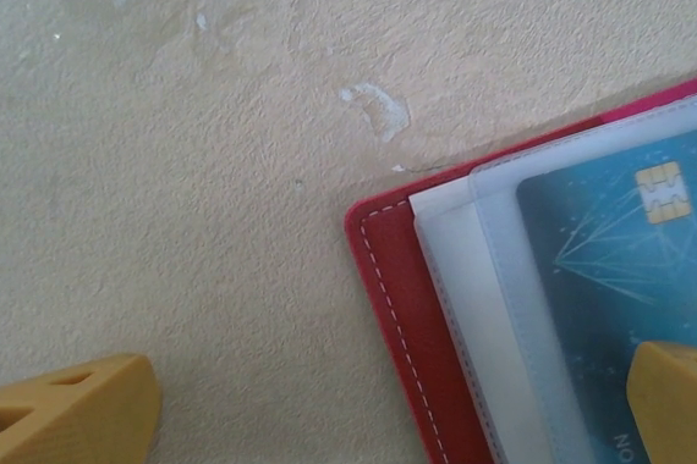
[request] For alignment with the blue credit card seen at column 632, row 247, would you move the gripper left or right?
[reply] The blue credit card seen at column 632, row 247? right.
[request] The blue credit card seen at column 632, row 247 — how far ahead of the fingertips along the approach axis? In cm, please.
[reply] About 1.0 cm.
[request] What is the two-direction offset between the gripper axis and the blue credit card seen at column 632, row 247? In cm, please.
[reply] Move the gripper 4.8 cm to the right and 2.2 cm up.
